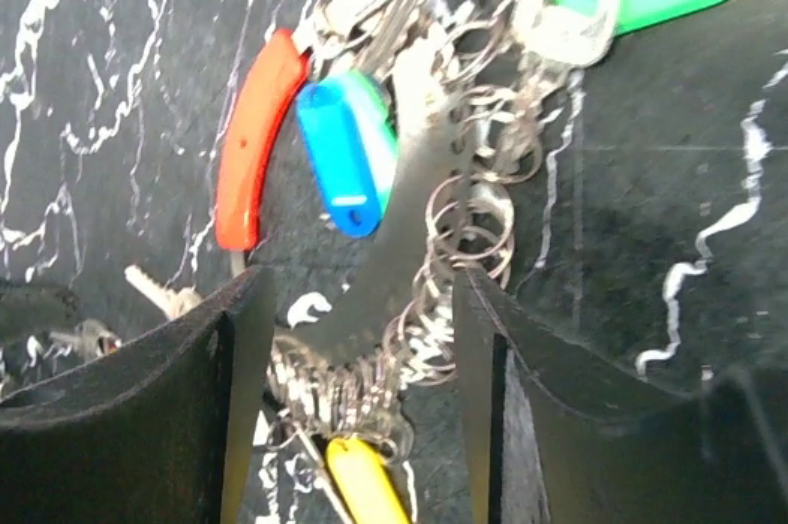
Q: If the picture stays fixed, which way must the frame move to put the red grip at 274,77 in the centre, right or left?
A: left
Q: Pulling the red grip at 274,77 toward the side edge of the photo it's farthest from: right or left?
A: right
